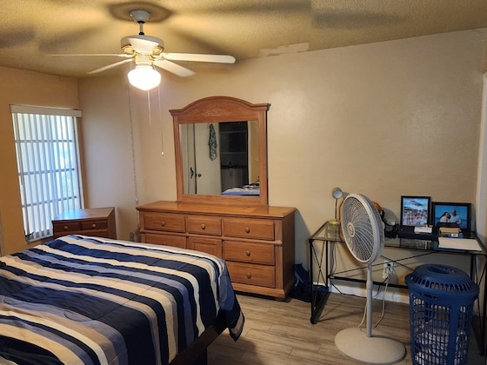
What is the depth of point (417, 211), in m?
3.088
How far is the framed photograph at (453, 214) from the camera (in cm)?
295.8
